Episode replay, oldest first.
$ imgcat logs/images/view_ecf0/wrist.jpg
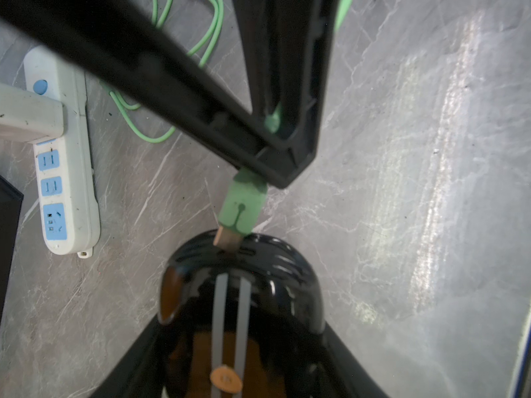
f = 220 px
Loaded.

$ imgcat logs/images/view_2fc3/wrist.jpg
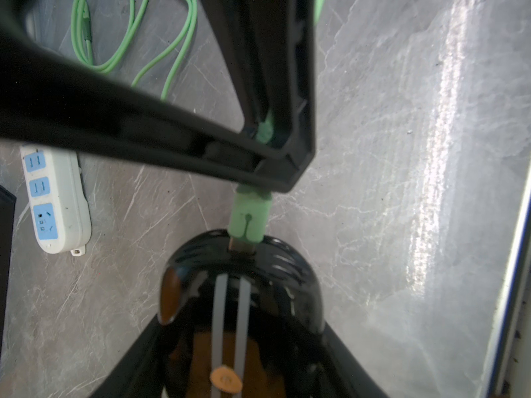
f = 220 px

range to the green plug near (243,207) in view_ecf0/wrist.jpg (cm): 6.3
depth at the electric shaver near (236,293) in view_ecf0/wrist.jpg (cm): 6.1
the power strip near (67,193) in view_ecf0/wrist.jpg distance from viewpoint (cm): 18.8
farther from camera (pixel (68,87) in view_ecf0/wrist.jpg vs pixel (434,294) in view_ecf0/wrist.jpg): pixel (68,87) in view_ecf0/wrist.jpg
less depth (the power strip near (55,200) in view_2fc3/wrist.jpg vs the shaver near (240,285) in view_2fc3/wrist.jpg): shaver
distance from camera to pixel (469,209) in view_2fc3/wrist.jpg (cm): 14.0
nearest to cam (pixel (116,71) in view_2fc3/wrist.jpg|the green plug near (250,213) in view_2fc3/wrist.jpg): green plug near (250,213) in view_2fc3/wrist.jpg
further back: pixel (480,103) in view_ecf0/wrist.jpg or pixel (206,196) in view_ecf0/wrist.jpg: pixel (206,196) in view_ecf0/wrist.jpg
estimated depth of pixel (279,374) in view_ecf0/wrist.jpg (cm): 6.3
